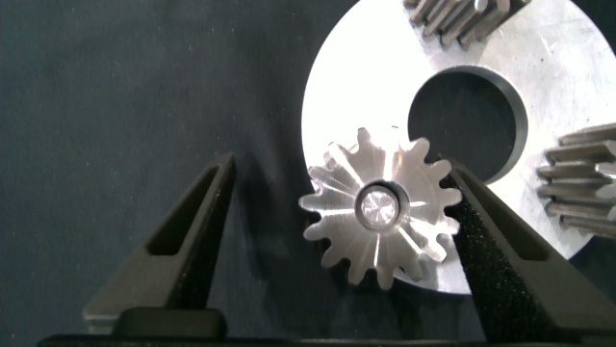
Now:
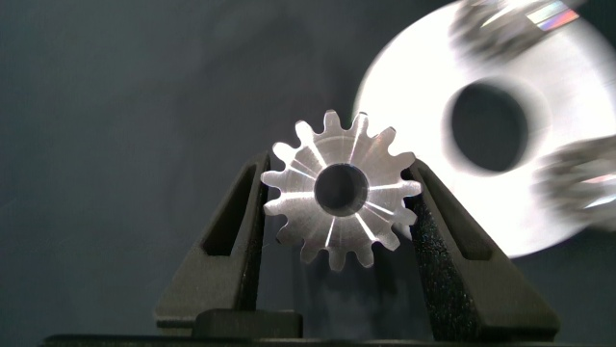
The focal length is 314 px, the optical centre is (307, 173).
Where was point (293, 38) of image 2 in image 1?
[199, 16]
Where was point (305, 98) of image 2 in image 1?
[216, 95]
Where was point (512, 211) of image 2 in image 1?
hidden
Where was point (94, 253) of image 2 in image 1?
out of view
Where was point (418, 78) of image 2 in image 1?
[358, 68]
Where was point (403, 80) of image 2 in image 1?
[340, 71]
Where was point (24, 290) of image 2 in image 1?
out of view
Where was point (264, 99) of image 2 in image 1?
[162, 96]
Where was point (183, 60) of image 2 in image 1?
[52, 44]
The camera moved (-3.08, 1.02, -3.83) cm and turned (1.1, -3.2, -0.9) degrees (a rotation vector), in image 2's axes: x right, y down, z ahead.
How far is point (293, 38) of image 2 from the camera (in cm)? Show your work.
In image 1: (199, 16)
Lens distortion: small
Without the rotation = (199, 16) rotated by (-1.1, 3.2, 0.9) degrees = (222, 25)
Parallax in x = 222 - 293 = -71 px
Pixels from centre = 222 - 307 = -85 px
Depth = (focal length * move right - pixels from centre * move ahead) / parallax = (314 * (-3.08) - (-85) * (-3.83)) / (-71) = (-967.12 - 325.55) / (-71) = -1292.67 / (-71) = 18.2 cm
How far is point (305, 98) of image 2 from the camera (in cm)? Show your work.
In image 1: (216, 95)
Lens distortion: small
Without the rotation = (216, 95) rotated by (-1.1, 3.2, 0.9) degrees = (236, 101)
Parallax in x = 236 - 305 = -69 px
Pixels from centre = 236 - 307 = -71 px
Depth = (focal length * move right - pixels from centre * move ahead) / parallax = (314 * (-3.08) - (-71) * (-3.83)) / (-69) = (-967.12 - 271.93) / (-69) = -1239.05 / (-69) = 18.0 cm
